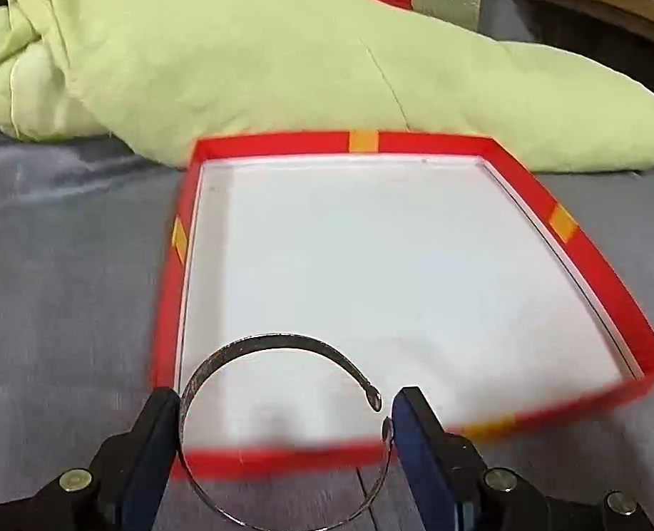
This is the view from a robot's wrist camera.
[INFO] light green folded quilt (x, y): [284, 65]
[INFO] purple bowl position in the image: not in view
